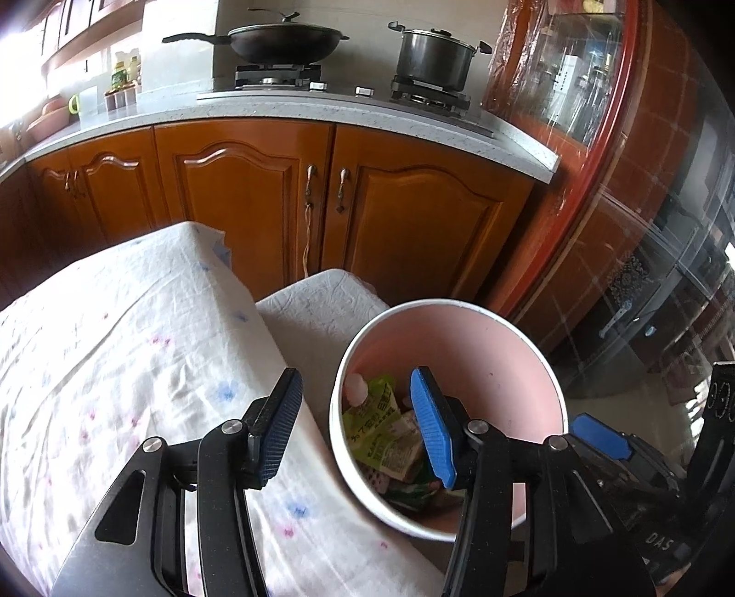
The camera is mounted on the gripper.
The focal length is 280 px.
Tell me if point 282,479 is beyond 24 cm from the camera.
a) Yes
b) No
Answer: b
